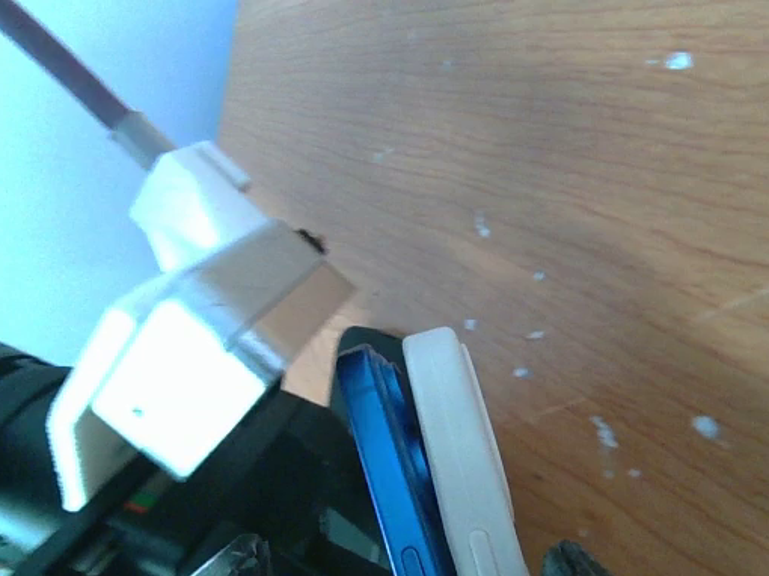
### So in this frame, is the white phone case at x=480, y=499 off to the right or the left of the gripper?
right

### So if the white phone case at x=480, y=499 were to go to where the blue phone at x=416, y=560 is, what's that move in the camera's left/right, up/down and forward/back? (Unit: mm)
left 11 mm, down 9 mm and back 3 mm

